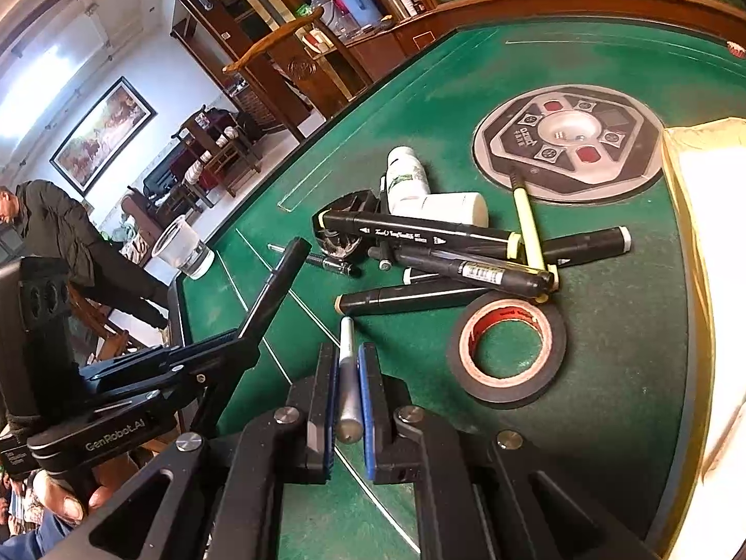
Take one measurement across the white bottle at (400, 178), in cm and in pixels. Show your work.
Real span ~ 3.3 cm
Opposite edges: (385, 182), (425, 172)
Span in pixels = sqrt((425 - 385)**2 + (182 - 172)**2) = 41 px
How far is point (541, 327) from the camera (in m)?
0.128
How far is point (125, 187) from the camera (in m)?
3.683
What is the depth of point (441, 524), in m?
0.041
